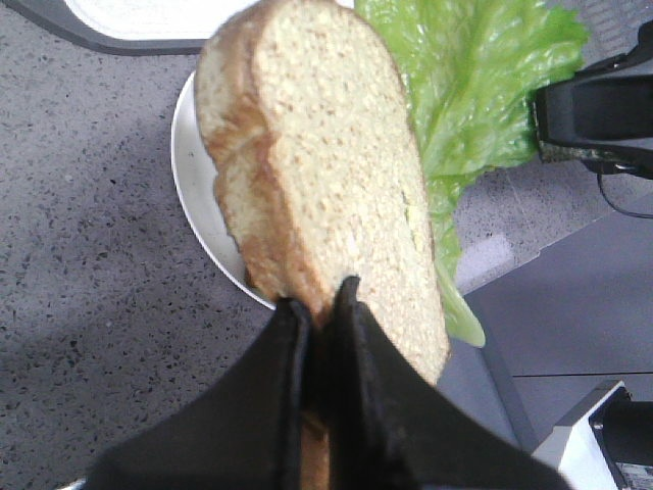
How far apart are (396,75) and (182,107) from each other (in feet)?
0.48

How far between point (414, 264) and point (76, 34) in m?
0.21

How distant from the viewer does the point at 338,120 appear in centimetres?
13.4

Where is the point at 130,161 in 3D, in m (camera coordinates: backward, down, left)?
(-0.260, -0.031, 0.102)

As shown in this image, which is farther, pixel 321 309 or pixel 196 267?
pixel 196 267

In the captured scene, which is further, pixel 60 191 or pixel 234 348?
pixel 234 348

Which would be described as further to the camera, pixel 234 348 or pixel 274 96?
pixel 234 348

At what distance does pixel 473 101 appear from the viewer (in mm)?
198

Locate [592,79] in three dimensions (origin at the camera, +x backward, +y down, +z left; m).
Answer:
(-0.202, -0.057, -0.106)

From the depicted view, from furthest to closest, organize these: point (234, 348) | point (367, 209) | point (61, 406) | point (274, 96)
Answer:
point (234, 348) > point (61, 406) > point (367, 209) > point (274, 96)

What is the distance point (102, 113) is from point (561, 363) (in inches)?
51.10

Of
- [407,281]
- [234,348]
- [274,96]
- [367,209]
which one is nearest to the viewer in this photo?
[274,96]

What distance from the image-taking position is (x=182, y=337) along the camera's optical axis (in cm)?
24.8

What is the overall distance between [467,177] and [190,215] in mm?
133

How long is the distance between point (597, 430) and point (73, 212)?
547 mm

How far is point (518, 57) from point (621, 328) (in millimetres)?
1121

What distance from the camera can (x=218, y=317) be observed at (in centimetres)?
26.0

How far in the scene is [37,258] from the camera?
0.23m

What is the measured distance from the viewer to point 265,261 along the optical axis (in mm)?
120

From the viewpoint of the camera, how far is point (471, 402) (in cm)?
141.5

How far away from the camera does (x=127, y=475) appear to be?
0.152 feet

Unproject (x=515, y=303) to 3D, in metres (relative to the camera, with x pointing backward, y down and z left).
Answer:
(-1.321, 0.214, -0.495)

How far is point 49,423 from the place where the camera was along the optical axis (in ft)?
0.69
